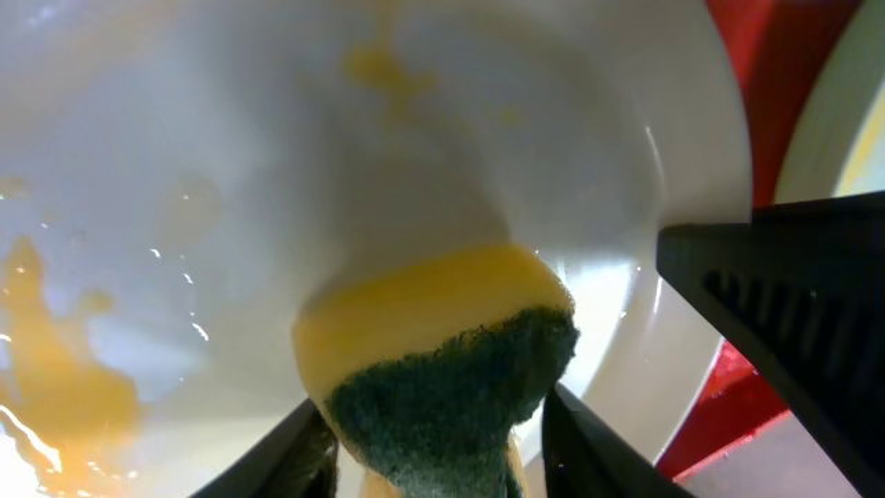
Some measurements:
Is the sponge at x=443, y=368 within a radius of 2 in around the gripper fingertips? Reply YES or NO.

YES

